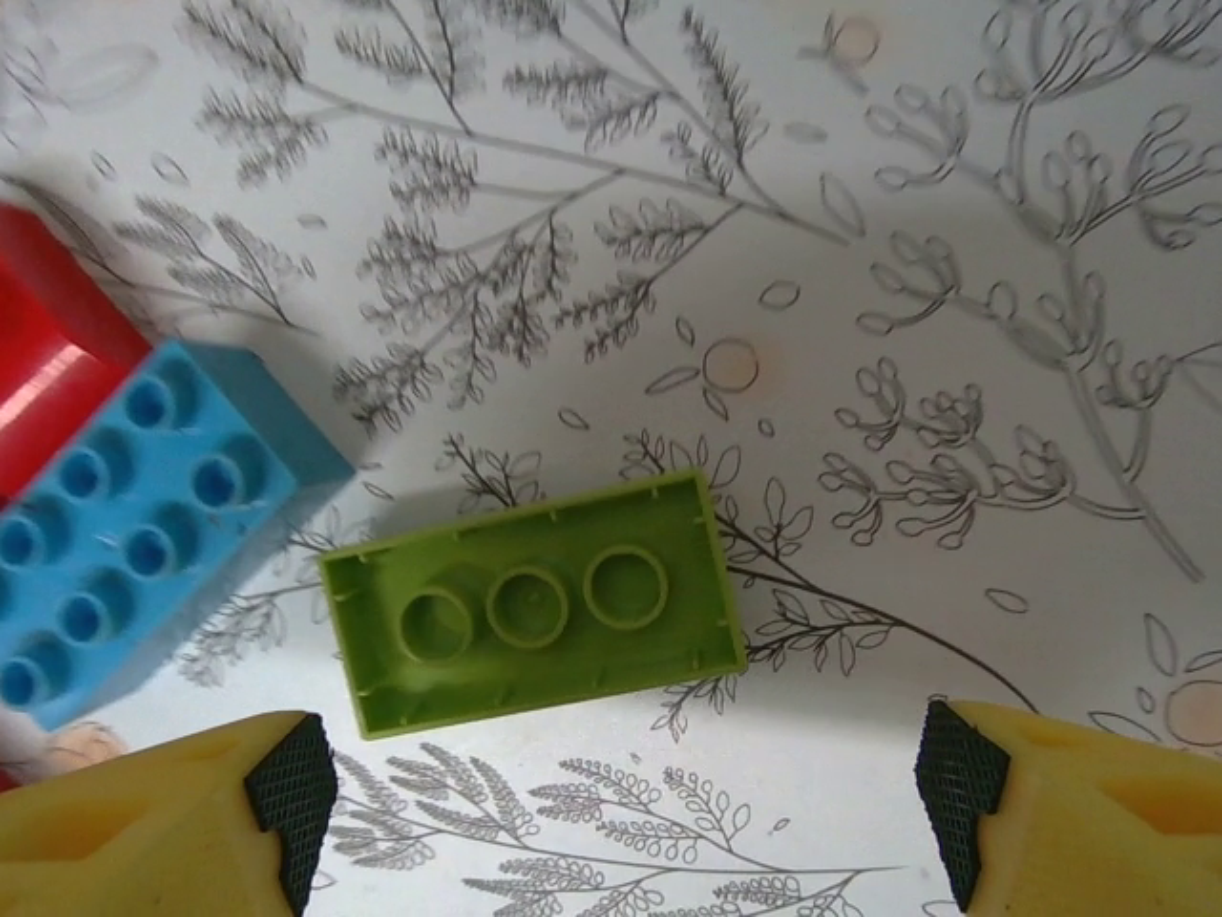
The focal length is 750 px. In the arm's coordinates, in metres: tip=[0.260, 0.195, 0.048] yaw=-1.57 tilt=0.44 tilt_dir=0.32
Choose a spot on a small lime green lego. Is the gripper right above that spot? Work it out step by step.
Small lime green lego: pixel (592, 597)
Where the gripper would land: (647, 677)
Offset right in the picture ≈ -0.008 m
Offset up in the picture ≈ 0.013 m
Picture right, in the arm's axes = (cos(yaw), sin(yaw)) = (cos(-1.57), sin(-1.57)) = (0.001, -1.000)
Picture up, in the arm's axes = (-sin(yaw), cos(yaw)) = (1.000, 0.001)
Move = offset right × picture right + offset up × picture up = -0.008 × (0.001, -1.000) + 0.013 × (1.000, 0.001) = (0.013, 0.008) m
New position = tip + move = (0.260, 0.195) + (0.013, 0.008) = (0.273, 0.203) m
Distance to move = √(0.013² + 0.008²) = 0.015 m
Lined up (within 0.02 m)? 0.015 < 0.02, so yes
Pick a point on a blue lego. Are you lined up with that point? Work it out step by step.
Blue lego: pixel (188, 478)
Where the gripper would land: (647, 677)
Offset right in the picture ≈ -0.068 m
Offset up in the picture ≈ 0.033 m
Picture right, in the arm's axes = (cos(yaw), sin(yaw)) = (cos(-1.57), sin(-1.57)) = (0.001, -1.000)
Picture up, in the arm's axes = (-sin(yaw), cos(yaw)) = (1.000, 0.001)
Move = offset right × picture right + offset up × picture up = -0.068 × (0.001, -1.000) + 0.033 × (1.000, 0.001) = (0.033, 0.068) m
New position = tip + move = (0.260, 0.195) + (0.033, 0.068) = (0.293, 0.263) m
Distance to move = √(0.033² + 0.068²) = 0.076 m
Lined up (within 0.02 m)? 0.076 ≥ 0.02, so no
